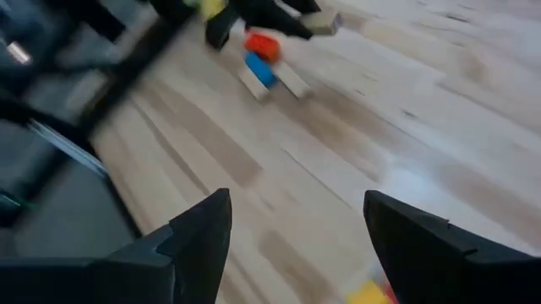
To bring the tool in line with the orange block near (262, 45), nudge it left.
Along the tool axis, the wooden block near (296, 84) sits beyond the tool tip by 15 inches.
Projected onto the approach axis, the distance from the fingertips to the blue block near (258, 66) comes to 16 inches.
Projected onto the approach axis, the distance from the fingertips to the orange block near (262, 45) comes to 17 inches.
